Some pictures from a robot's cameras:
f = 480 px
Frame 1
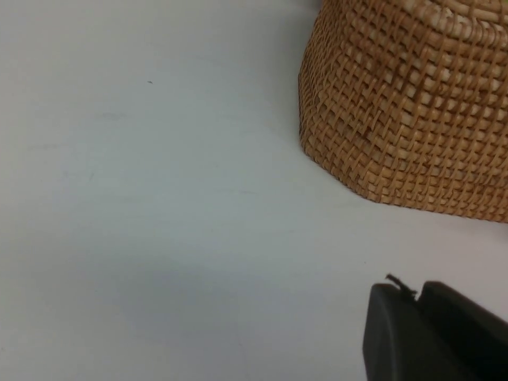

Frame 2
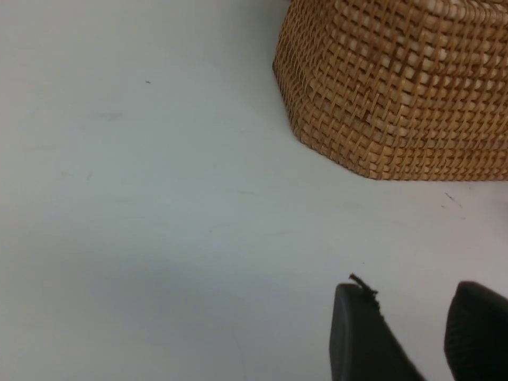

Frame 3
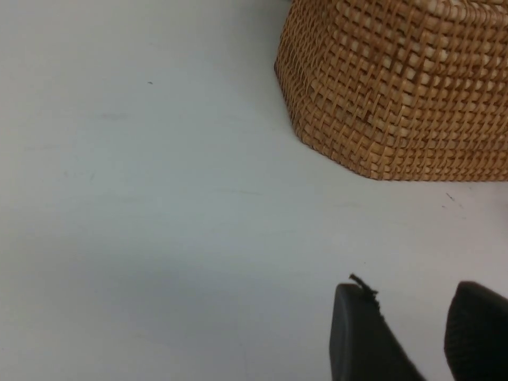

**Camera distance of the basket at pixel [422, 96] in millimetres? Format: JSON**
{"value_mm": 277}

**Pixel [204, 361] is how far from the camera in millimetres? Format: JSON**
{"value_mm": 213}

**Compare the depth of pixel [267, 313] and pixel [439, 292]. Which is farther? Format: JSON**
{"value": "pixel [439, 292]"}

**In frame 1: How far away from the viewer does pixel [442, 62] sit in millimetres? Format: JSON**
{"value_mm": 249}

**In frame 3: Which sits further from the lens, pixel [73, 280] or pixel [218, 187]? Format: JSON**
{"value": "pixel [218, 187]"}

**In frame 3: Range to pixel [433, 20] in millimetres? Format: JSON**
{"value_mm": 244}

